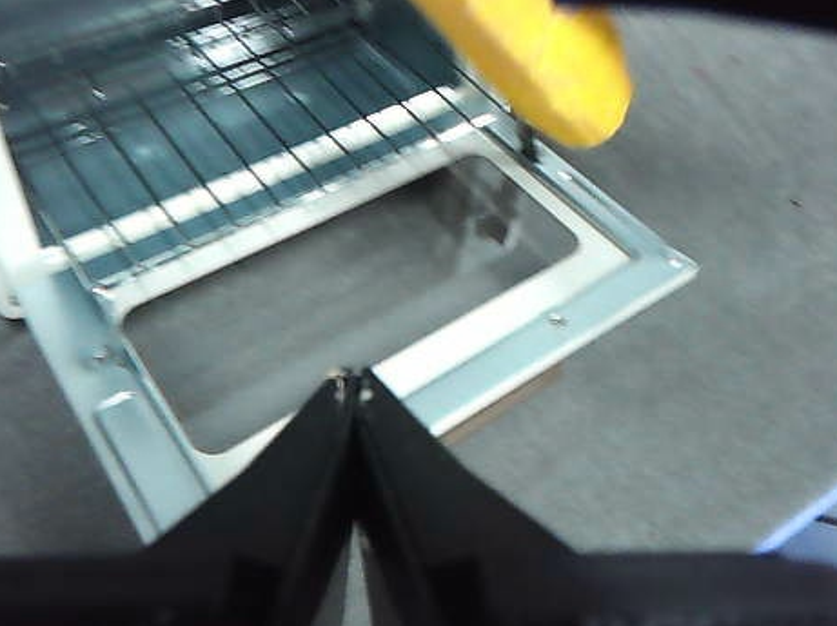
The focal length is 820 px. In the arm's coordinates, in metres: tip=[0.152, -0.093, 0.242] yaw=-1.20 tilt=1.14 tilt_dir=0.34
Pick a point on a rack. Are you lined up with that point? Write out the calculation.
Rack: at (204, 115)
Going straight down, the gripper lands: below the picture
Offset right in the picture ≈ -0.077 m
Offset up in the picture ≈ 0.327 m
Picture right, in the arm's axes = (cos(yaw), sin(yaw)) = (cos(-1.20), sin(-1.20)) = (0.362, -0.932)
Picture up, in the arm's axes = (-sin(yaw), cos(yaw)) = (0.932, 0.362)
Move = offset right * picture right + offset up * picture up = -0.077 * (0.362, -0.932) + 0.327 * (0.932, 0.362) = (0.277, 0.190) m
New position = tip + move = (0.152, -0.093) + (0.277, 0.190) = (0.429, 0.097) m
Length of the move = sqrt(0.277^2 + 0.190^2) = 0.336 m
Lined up (within 0.02 m)? 0.336 >= 0.02, so no
